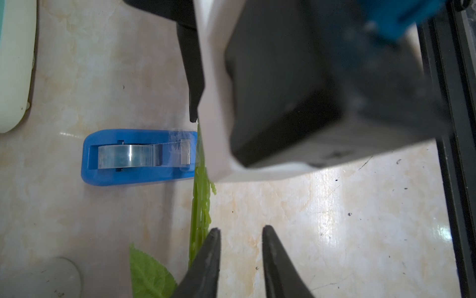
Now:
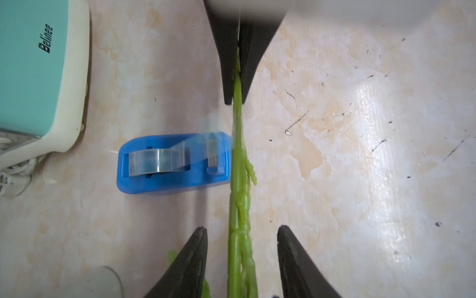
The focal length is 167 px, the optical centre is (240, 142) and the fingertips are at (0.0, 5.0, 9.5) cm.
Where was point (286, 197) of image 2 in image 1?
[247, 192]
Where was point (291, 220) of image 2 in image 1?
[249, 211]
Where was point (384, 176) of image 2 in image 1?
[321, 178]
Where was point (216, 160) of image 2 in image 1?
[188, 158]
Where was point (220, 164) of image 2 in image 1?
[192, 162]
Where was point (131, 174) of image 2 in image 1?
[100, 167]
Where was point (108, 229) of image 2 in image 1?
[64, 219]
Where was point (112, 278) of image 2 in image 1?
[70, 267]
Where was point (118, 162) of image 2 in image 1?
[83, 153]
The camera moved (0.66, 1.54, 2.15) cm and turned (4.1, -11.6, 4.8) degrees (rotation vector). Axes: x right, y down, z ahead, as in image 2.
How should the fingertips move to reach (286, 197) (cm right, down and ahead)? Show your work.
Match in image 1: (247, 192)
Lens distortion: small
Corrected for the turn = (247, 192) rotated by (-4.1, 11.6, -4.8) degrees = (287, 205)
Shift in y = 205 - 197 = 8 px, too small to triangulate
Depth by eye ≈ 17.5 cm
Right of the camera ≈ 4.9 cm
Down from the camera ≈ 5.4 cm
Offset = (right, down, depth) - fingertips = (4.9, 5.4, 17.5) - (0.0, 5.0, 9.5) = (4.9, 0.4, 8.0) cm
Would the fingertips close on that exact spot? no
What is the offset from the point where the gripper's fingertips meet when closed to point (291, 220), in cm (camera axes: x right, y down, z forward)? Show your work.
Match in image 1: (249, 211)
Lens distortion: small
Corrected for the turn = (249, 211) rotated by (-4.1, 11.6, -4.8) degrees = (291, 226)
Shift in y = 226 - 220 = 6 px, too small to triangulate
Depth by eye ≈ 16.9 cm
Right of the camera ≈ 5.2 cm
Down from the camera ≈ 7.4 cm
Offset = (right, down, depth) - fingertips = (5.2, 7.4, 16.9) - (0.0, 5.0, 9.5) = (5.2, 2.4, 7.4) cm
Would the fingertips close on that exact spot? no
